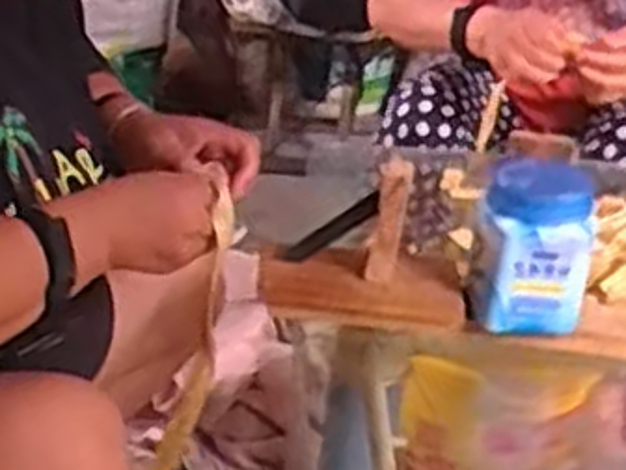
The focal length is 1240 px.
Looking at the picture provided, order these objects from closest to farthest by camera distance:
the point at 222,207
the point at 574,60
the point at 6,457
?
the point at 6,457, the point at 222,207, the point at 574,60

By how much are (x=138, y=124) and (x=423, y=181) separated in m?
0.523

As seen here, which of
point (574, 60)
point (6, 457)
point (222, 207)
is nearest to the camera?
point (6, 457)

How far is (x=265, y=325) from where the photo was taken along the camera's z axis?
158.1cm

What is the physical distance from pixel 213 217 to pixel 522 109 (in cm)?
76.3

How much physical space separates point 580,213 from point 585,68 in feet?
1.523

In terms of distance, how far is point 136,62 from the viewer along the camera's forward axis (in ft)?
8.070

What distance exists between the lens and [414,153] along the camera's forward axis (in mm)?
1455

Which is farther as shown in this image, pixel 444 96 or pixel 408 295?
pixel 444 96

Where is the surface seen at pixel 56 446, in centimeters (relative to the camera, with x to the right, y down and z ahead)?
(-17.6, 14.6, 84.2)

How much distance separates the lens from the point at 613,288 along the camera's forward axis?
1094 millimetres

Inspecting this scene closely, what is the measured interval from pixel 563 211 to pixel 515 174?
0.047 metres

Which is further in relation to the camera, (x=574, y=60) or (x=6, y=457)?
(x=574, y=60)

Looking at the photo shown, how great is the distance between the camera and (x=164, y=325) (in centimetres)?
121.1

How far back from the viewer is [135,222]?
90.5 centimetres

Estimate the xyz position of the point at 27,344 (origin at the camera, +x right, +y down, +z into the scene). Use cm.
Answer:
(-21.0, 8.0, 89.8)

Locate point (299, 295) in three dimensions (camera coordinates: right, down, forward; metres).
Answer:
(-0.012, 0.049, 1.011)

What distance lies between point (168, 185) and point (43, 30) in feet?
0.720

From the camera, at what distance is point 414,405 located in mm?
1442

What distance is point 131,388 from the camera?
123.2 cm

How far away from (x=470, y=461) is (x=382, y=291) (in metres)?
0.509

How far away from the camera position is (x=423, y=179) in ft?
4.941

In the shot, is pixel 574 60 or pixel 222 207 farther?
pixel 574 60
